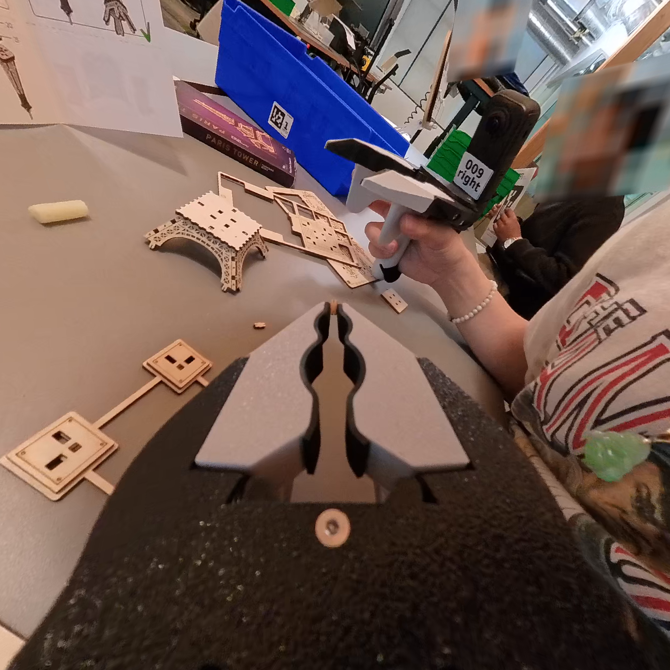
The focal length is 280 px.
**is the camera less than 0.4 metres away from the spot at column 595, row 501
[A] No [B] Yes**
B

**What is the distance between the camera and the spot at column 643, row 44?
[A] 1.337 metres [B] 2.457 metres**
B

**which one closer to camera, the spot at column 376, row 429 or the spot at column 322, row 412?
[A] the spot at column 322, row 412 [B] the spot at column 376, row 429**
B

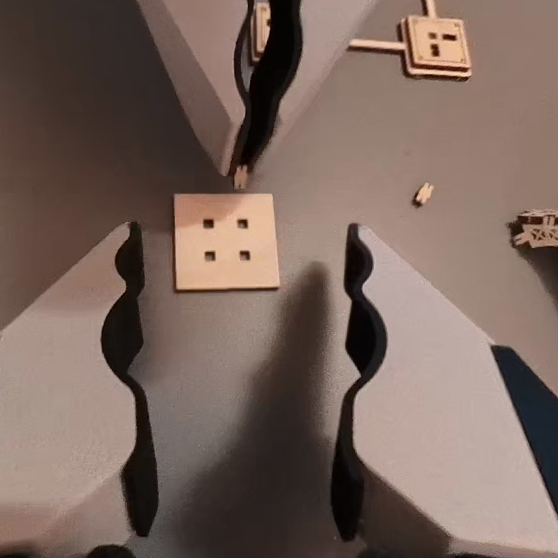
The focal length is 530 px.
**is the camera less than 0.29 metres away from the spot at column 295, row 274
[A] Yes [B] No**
A

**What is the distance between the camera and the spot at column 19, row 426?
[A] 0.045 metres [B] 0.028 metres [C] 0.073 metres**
C

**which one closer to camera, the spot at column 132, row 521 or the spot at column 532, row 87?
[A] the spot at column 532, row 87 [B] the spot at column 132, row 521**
B

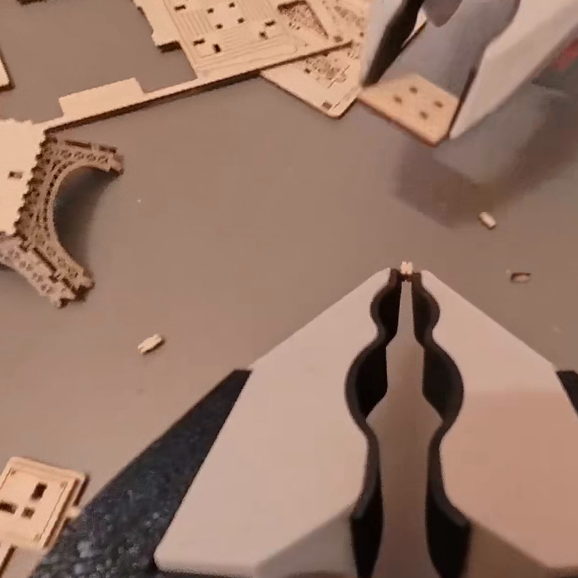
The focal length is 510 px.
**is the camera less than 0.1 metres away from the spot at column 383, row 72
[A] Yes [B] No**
B

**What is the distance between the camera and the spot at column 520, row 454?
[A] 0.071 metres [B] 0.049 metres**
A

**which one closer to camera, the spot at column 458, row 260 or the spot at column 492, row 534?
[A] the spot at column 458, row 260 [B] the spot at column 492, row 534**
B

